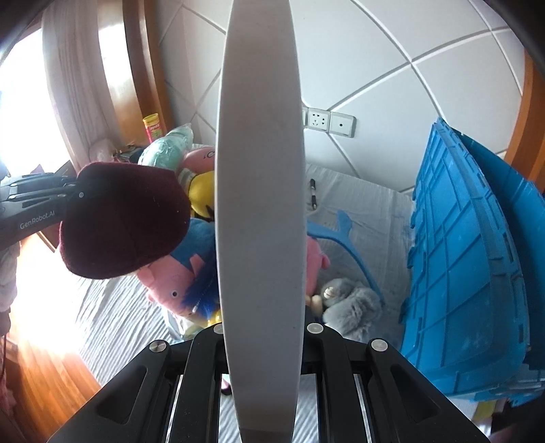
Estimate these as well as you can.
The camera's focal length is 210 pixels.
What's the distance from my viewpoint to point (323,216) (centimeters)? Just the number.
52.0
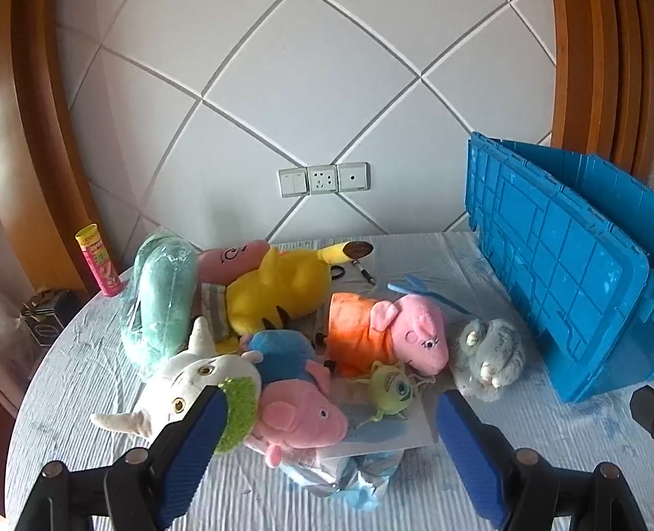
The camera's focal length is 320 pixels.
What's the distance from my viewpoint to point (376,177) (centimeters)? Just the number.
87.9
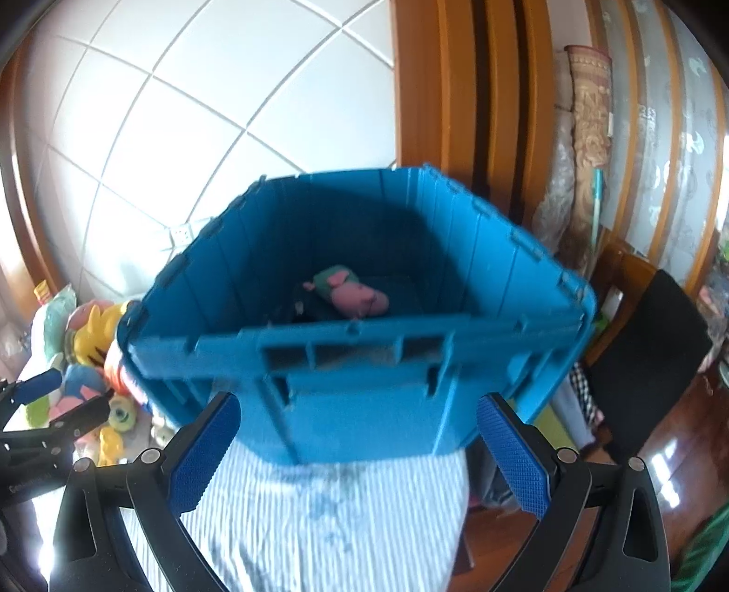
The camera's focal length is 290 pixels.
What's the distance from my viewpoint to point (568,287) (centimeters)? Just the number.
20.3
